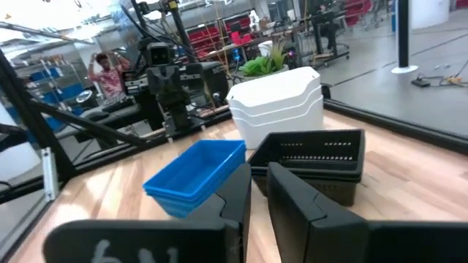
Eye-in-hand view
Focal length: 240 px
The distance separating the white basket at column 308, row 121 from the fingertips is 42.4cm.
The distance separating the black basket at column 320, row 154 from the fingertips is 30.6cm.
